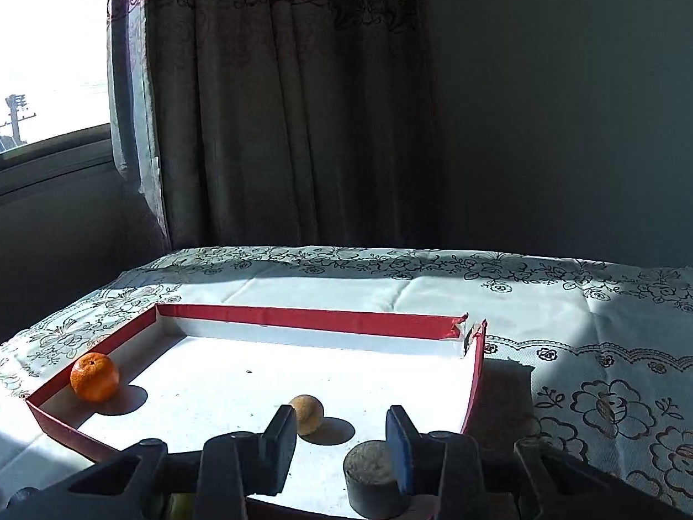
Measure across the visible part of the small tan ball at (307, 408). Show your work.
Real size: about 2.4 cm
Endpoints: (303, 394), (313, 431)
Size in the image = sqrt((313 - 303)^2 + (431 - 394)^2) = 38 px
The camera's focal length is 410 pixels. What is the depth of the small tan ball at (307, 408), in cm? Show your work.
Distance = focal length * real size / size in the image = 410 * 2.4 / 38 = 25.9 cm
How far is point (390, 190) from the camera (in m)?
1.157
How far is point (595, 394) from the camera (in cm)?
25.6
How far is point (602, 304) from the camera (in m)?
0.376
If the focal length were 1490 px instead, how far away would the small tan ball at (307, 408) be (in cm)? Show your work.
Distance = focal length * real size / size in the image = 1490 * 2.4 / 38 = 94.1 cm
